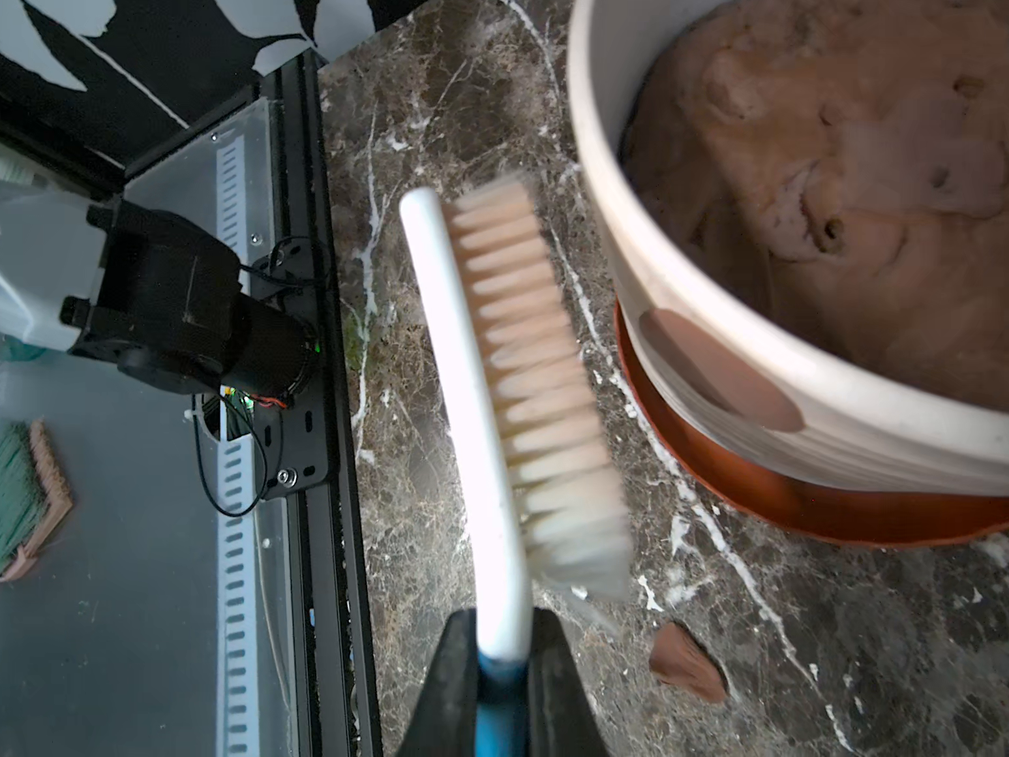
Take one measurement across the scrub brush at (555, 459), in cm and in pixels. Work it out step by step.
Actual size ~ 3.0 cm
Endpoints: (459, 473), (608, 452)
Size in the image = sqrt((608 - 459)**2 + (473 - 452)**2) = 150 px
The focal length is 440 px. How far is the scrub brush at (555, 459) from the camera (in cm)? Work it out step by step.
Depth = focal length * actual size / size in the image = 440 * 3.0 / 150 = 8.8 cm
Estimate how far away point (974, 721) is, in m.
0.186
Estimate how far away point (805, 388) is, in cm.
8.6
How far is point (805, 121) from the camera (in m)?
0.150
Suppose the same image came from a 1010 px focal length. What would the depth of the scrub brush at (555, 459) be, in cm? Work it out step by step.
Depth = focal length * actual size / size in the image = 1010 * 3.0 / 150 = 20.2 cm
